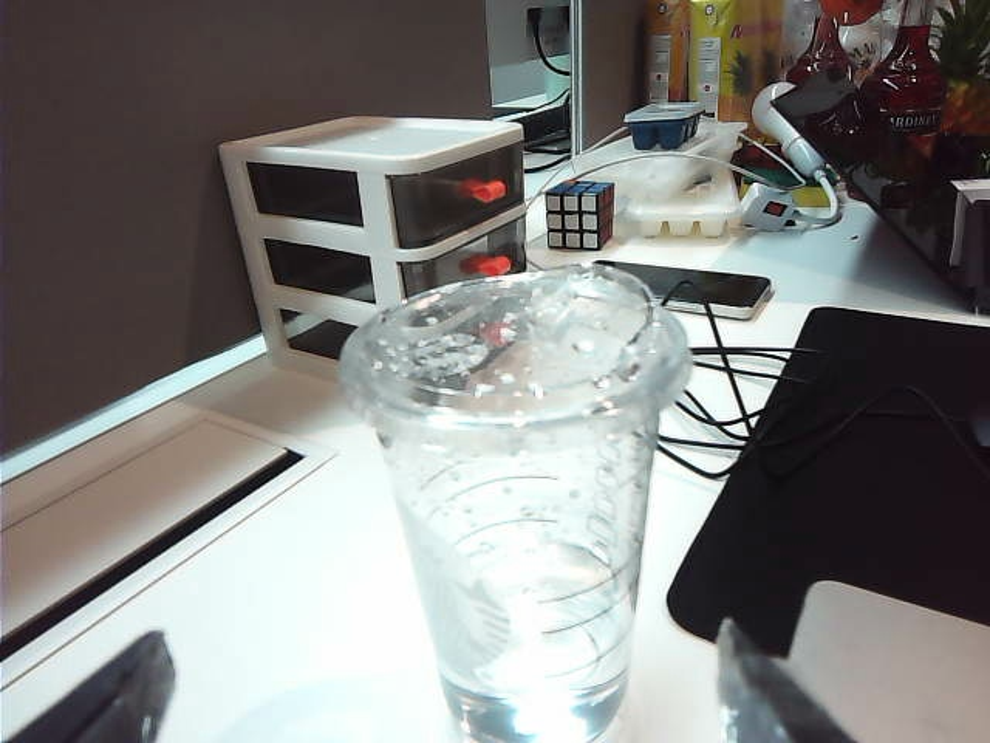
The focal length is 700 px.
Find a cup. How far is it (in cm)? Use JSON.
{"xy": [514, 393], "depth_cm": 16.5}
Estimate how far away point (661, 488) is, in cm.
36.3
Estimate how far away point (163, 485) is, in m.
0.392
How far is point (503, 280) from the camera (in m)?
0.226
